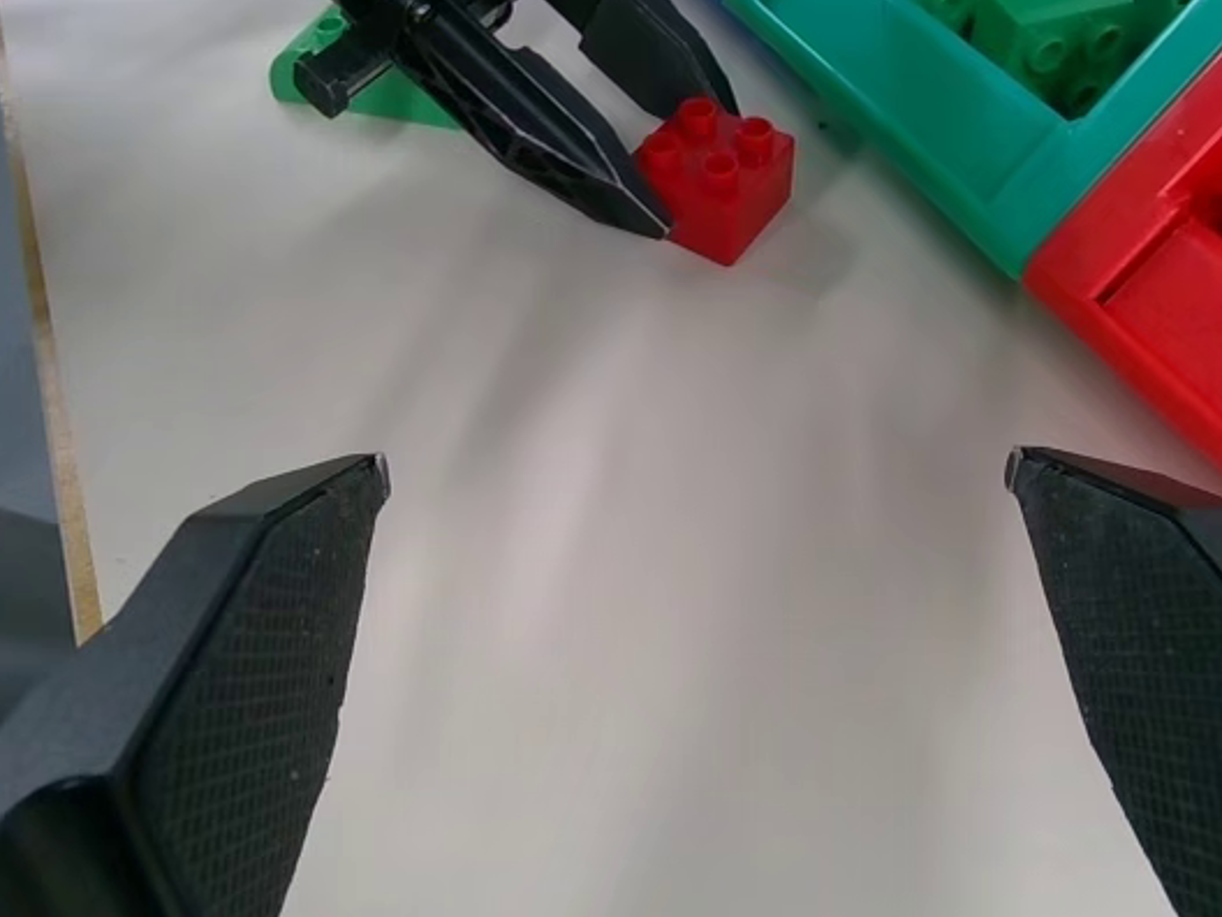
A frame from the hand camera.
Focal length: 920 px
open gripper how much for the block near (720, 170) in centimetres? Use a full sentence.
Width-wise, the block near (720, 170) comes in at 3.5 cm.
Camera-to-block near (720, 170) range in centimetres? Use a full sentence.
From the lens, the block near (720, 170) is about 21.6 cm away.
